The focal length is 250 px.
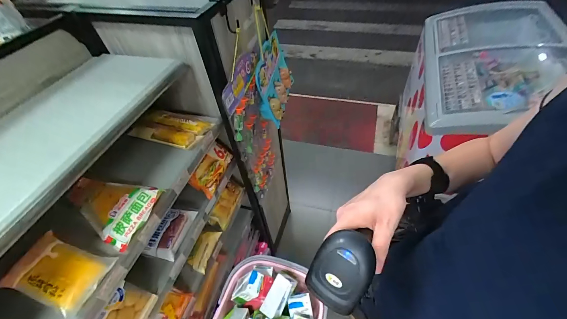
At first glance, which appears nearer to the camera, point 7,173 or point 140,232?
point 140,232

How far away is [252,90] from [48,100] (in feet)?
1.62

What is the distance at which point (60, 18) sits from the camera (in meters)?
0.60

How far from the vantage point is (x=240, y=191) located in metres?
0.95

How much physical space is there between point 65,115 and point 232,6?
0.49 metres

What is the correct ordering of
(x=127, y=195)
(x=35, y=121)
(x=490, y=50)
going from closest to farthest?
(x=127, y=195)
(x=35, y=121)
(x=490, y=50)

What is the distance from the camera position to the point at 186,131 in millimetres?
661

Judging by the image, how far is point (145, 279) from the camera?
601 mm

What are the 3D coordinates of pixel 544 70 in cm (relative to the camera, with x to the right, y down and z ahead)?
(139.2, -47.6, 135.7)

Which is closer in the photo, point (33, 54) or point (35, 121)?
point (33, 54)

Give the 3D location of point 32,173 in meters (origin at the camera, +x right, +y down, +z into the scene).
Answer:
(-0.651, 0.037, 0.660)

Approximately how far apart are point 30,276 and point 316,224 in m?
1.42

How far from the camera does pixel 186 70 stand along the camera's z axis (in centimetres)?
63.8

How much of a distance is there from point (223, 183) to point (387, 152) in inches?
79.24

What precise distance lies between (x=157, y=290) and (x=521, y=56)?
2156 millimetres

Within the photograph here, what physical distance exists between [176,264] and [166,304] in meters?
0.17

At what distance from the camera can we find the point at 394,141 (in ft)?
7.52

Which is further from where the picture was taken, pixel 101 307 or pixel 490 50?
pixel 490 50

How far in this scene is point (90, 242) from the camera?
509 millimetres

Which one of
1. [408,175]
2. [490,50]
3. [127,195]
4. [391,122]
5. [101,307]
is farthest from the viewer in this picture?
[391,122]

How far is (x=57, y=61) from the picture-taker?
565 millimetres

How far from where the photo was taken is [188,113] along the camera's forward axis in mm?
746

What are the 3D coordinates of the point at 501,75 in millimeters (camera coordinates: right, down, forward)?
(1258, -485, 1469)
